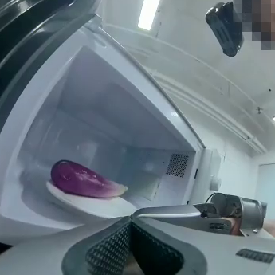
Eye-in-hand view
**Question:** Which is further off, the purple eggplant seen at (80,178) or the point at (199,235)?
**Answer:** purple eggplant seen at (80,178)

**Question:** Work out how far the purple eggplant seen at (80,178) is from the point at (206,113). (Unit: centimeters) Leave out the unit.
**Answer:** 306.5

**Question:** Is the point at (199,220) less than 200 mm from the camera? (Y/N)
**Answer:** Y.

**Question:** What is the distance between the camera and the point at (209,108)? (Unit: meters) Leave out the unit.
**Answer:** 2.517

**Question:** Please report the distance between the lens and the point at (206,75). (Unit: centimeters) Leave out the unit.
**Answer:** 240.3

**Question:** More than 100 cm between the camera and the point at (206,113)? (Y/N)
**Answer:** Y.

